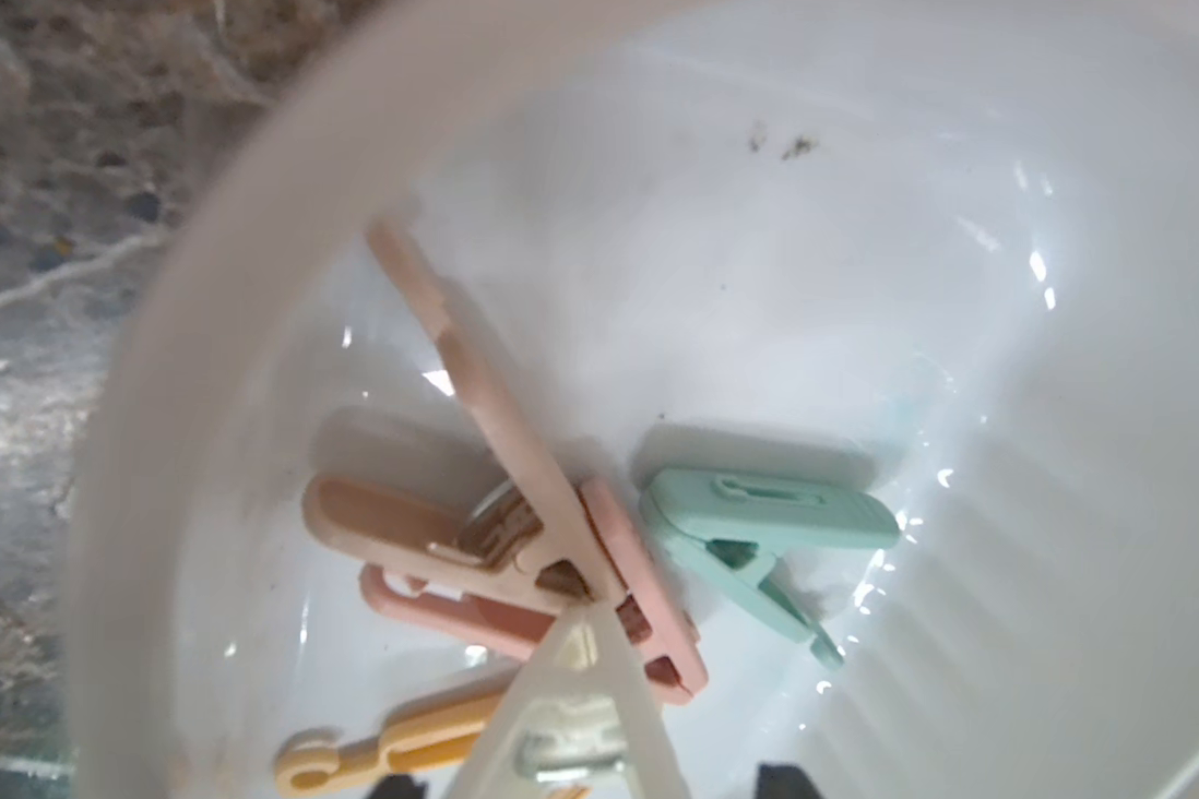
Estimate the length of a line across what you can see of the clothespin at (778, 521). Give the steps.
Real size ≈ 2.6 cm
Endpoints: (728, 596), (807, 481)
Size in the image = √((807 - 728)² + (596 - 481)²) = 140 px
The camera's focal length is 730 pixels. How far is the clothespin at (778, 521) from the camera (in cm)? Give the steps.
Depth = focal length × real size / size in the image = 730 × 2.6 / 140 = 13.6 cm
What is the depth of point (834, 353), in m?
0.136
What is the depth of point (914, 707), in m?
0.173
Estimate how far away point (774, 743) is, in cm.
20.4
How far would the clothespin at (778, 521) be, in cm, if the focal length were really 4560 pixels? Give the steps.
Depth = focal length × real size / size in the image = 4560 × 2.6 / 140 = 84.7 cm
